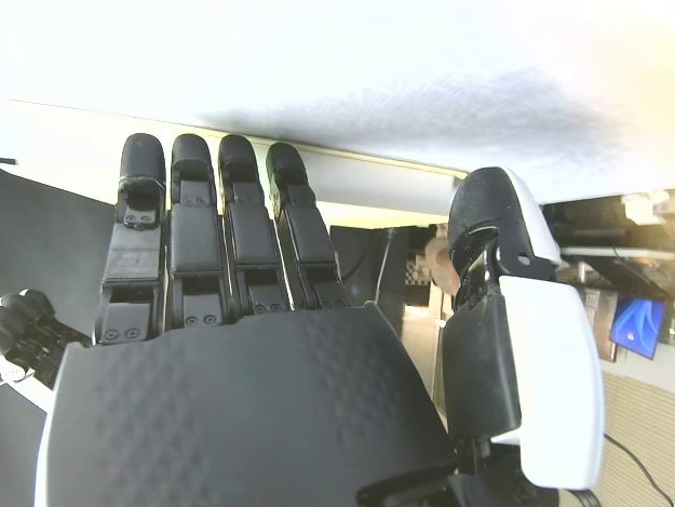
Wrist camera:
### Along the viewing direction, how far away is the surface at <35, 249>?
43.5 centimeters

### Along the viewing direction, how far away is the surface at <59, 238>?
45.3 centimeters

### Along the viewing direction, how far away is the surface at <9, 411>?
40.1 centimeters

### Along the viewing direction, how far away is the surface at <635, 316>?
141.5 centimeters

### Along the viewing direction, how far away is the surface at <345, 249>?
78.5 centimeters

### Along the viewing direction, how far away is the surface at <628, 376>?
153.7 centimeters

